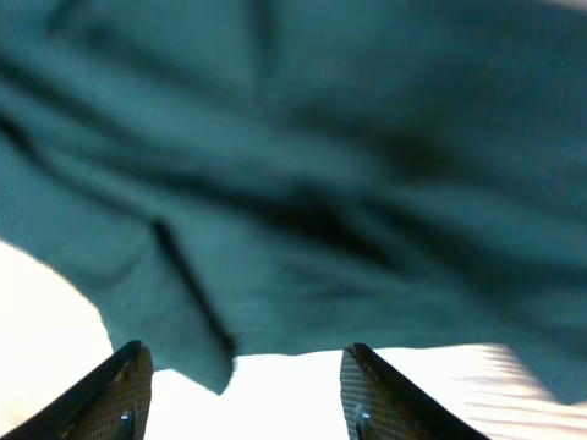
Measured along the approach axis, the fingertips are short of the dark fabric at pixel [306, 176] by 8.2 cm.
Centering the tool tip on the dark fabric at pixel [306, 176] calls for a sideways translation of 2.5 cm to the right.
